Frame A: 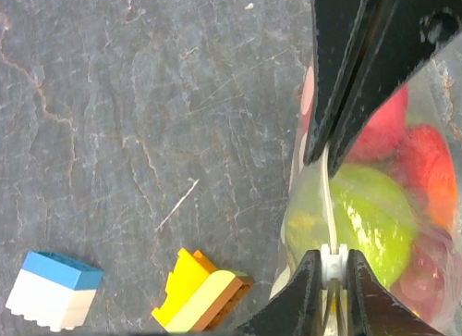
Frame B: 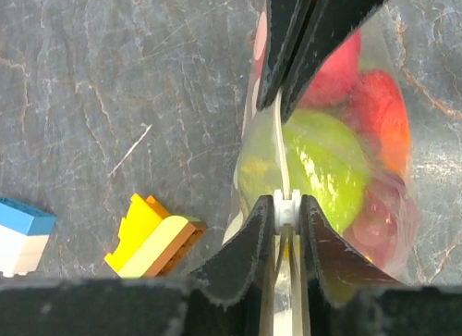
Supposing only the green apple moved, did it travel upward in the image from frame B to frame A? no
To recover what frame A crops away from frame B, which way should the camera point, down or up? down
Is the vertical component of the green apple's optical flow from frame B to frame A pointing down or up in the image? down
